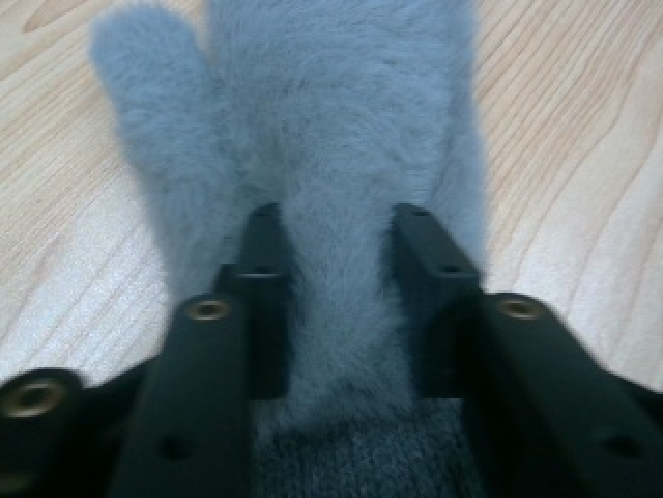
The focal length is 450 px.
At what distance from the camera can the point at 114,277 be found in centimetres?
11.9

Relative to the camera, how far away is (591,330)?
0.419 ft

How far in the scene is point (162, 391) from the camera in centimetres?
5.7

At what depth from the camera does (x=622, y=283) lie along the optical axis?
13.3cm

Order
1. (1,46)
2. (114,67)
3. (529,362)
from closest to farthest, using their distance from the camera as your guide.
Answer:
1. (529,362)
2. (114,67)
3. (1,46)

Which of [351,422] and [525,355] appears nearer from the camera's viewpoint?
[525,355]

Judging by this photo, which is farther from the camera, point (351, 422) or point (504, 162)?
point (504, 162)

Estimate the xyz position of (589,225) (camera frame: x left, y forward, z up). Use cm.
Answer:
(-7.7, 13.8, 0.7)

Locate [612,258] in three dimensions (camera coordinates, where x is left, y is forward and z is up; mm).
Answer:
(-82, 135, -3)

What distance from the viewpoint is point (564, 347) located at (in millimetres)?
67

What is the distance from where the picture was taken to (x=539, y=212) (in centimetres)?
13.8

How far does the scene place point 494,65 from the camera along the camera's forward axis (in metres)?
0.153

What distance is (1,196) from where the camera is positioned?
12.3 cm

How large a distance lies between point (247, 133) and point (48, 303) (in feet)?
0.230

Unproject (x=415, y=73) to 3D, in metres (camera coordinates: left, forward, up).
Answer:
(-0.024, 0.131, 0.051)

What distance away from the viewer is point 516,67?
154mm

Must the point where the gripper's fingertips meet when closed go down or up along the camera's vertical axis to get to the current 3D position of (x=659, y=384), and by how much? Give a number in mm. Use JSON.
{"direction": "down", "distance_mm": 30}

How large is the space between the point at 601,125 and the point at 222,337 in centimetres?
14.3

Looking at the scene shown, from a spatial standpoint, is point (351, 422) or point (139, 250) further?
point (139, 250)

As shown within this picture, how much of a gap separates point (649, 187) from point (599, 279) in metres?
0.037

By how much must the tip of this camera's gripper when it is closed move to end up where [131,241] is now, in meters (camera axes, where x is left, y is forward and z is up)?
(0.060, 0.009, 0.008)

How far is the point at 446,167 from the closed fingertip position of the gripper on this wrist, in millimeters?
42

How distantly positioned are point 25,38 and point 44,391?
134 mm

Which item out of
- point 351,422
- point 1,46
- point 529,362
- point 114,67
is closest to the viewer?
point 529,362

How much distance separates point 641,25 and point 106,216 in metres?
0.192

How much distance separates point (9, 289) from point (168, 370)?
0.279ft

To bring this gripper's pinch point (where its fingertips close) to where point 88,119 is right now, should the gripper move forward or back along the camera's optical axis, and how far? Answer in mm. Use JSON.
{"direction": "forward", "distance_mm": 19}
